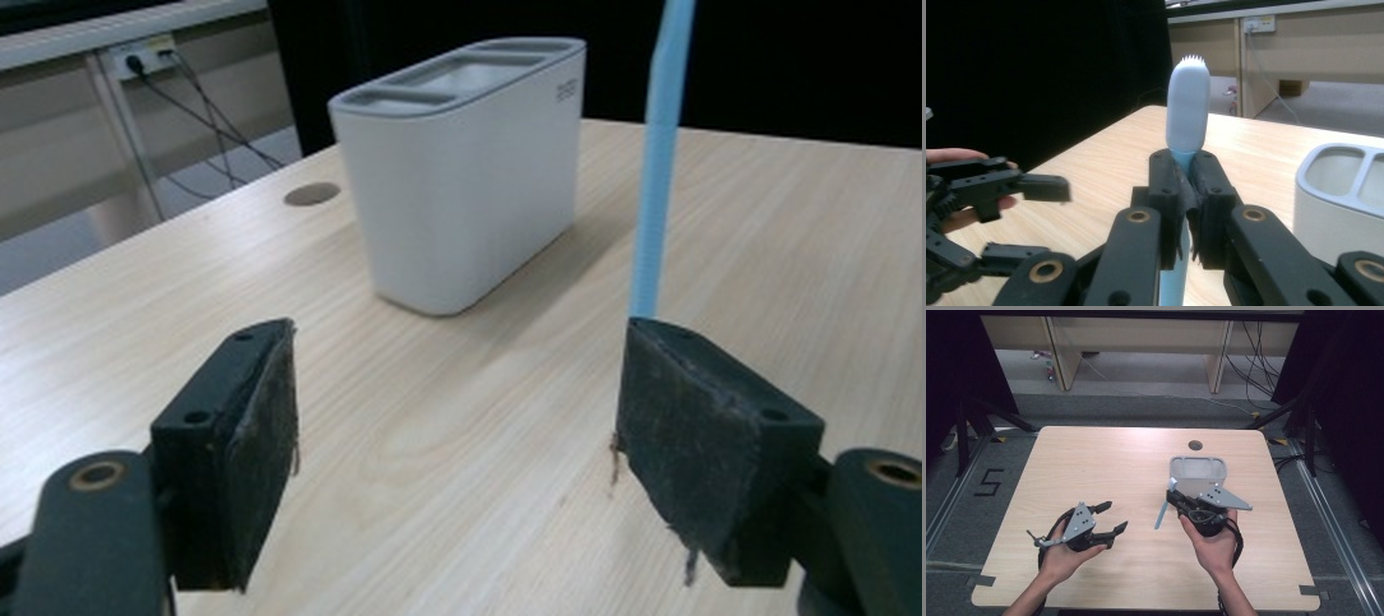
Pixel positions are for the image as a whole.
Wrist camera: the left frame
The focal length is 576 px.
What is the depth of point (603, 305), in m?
0.308
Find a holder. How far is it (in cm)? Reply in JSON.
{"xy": [463, 170], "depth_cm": 27.0}
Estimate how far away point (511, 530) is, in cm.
20.4
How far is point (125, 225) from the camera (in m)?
1.722
